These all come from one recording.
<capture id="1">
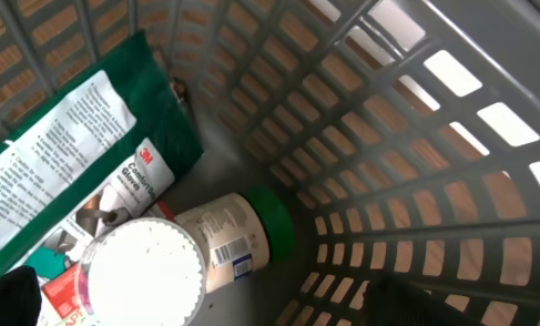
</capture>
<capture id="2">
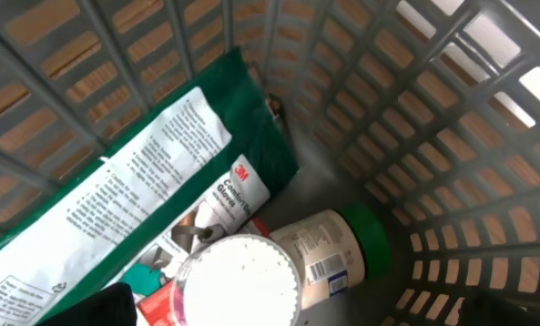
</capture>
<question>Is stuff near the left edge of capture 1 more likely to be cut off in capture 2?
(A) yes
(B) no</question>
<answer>B</answer>
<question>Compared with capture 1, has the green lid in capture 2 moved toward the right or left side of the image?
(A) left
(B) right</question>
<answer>B</answer>
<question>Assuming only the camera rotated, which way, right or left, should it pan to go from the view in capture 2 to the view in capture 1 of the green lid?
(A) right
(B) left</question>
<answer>A</answer>
